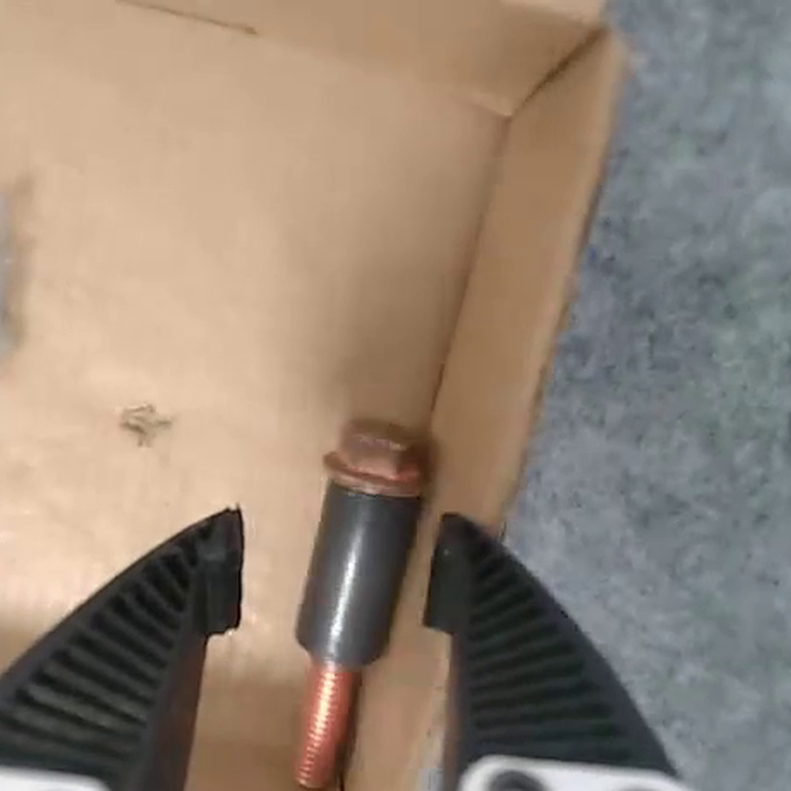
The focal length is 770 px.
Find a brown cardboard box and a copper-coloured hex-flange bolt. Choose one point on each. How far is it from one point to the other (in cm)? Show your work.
Brown cardboard box: pixel (304, 218), depth: about 15.8 cm
Copper-coloured hex-flange bolt: pixel (378, 467), depth: about 15.1 cm
Offset in the image plane: about 5.2 cm
Depth offset = 15.8 - 15.1 = 0.7 cm
Distance = sqrt(offset in the image plane^2 + depth offset^2) = sqrt(5.2^2 + 0.7^2) = 5.2 cm
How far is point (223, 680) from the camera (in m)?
0.174
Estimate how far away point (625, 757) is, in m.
0.081
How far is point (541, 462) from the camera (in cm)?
16.5
